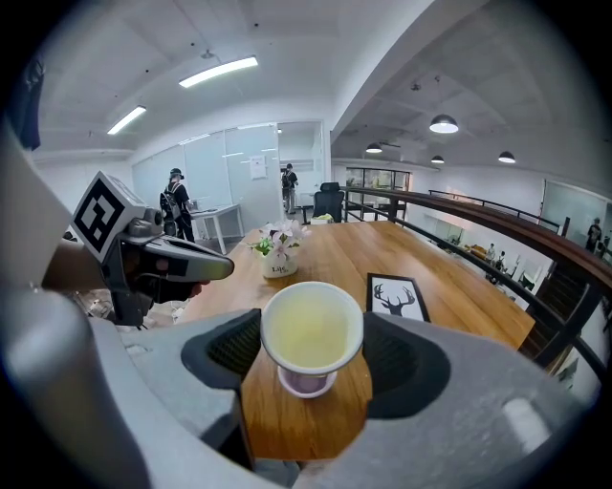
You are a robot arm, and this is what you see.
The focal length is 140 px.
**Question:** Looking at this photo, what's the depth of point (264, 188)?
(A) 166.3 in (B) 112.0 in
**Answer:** B

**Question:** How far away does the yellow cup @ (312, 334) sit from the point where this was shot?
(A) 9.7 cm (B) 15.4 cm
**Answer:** A

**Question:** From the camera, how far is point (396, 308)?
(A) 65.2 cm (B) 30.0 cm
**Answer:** B

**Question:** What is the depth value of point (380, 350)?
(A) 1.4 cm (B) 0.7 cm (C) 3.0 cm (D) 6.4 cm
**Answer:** D

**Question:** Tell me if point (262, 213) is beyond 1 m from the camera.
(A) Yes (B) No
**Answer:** A

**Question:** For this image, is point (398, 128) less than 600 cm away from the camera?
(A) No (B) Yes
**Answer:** B

